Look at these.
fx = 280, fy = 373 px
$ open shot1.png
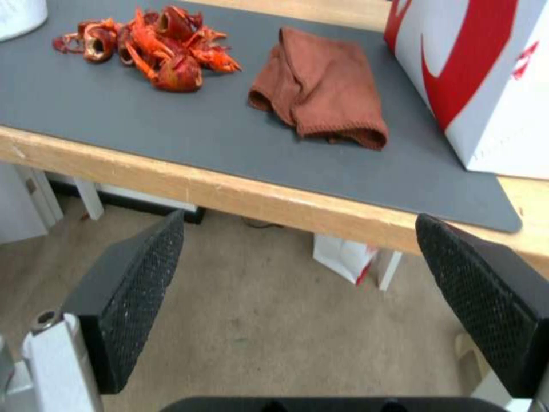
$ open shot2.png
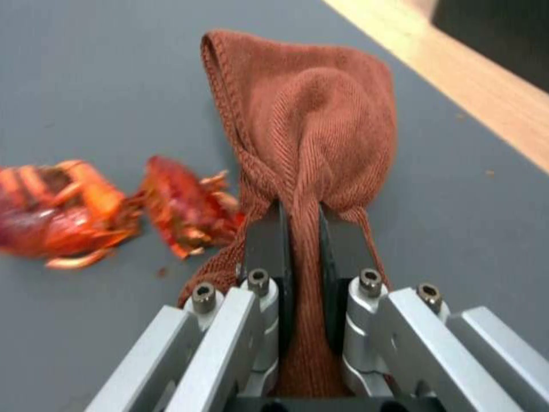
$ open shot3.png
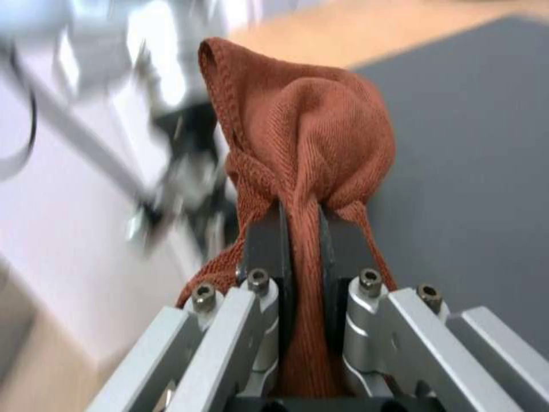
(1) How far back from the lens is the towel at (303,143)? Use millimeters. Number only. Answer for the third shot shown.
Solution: 128
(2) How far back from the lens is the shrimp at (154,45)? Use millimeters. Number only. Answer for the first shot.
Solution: 301
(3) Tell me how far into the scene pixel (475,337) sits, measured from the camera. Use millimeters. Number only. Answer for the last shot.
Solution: 68
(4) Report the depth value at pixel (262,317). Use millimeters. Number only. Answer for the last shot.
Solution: 80
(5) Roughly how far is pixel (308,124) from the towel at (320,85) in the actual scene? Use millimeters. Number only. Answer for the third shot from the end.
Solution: 68
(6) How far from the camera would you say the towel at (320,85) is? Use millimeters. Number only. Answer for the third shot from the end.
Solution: 306
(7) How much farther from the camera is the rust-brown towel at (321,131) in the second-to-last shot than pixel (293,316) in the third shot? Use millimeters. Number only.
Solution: 31
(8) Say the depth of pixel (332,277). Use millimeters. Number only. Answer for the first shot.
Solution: 1055
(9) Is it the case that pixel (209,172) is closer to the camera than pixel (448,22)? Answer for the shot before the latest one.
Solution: Yes
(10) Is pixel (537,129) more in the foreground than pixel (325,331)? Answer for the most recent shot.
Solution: No
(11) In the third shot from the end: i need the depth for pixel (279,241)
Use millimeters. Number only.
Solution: 1150
